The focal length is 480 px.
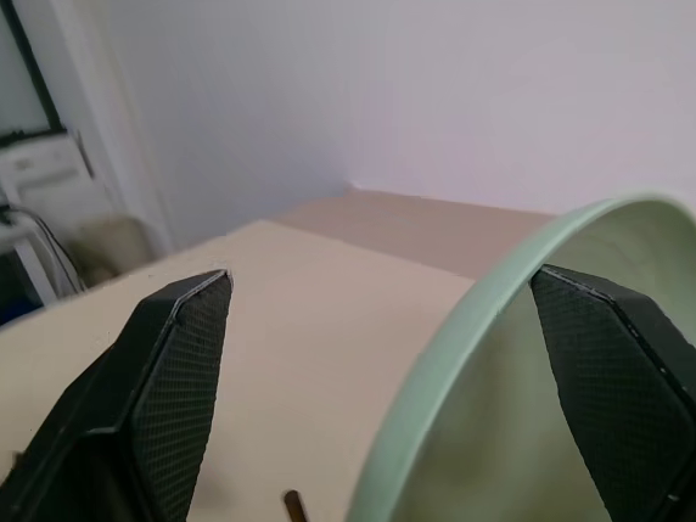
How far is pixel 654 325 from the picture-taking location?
0.07 m

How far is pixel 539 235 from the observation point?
0.10 meters

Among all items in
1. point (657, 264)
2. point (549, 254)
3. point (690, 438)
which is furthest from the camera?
point (657, 264)

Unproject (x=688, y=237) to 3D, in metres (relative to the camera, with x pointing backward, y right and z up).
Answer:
(-0.138, 0.097, 0.007)

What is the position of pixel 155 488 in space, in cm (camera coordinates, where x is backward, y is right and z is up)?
(-6.2, -2.5, -3.0)

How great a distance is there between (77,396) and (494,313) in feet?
0.23

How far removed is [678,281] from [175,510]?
0.15 m

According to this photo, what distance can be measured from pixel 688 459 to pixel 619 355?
16 mm

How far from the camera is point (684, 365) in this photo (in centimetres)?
6.5

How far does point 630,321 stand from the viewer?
0.07 metres

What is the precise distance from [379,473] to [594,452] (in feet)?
0.11

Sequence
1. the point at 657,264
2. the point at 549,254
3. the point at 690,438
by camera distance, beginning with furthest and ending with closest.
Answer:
the point at 657,264 > the point at 549,254 > the point at 690,438

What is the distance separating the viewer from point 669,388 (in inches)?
2.48

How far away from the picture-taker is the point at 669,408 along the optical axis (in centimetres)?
6.3

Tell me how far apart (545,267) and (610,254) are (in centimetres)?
5.1

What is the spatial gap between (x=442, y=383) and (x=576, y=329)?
0.082 ft

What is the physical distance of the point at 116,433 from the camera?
56 millimetres

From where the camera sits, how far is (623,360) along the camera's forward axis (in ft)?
0.23

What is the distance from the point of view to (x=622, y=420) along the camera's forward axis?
71 millimetres

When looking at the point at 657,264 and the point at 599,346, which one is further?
the point at 657,264

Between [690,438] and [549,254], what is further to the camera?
[549,254]

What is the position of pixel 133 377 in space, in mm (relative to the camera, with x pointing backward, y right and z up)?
(-61, -28, -15)
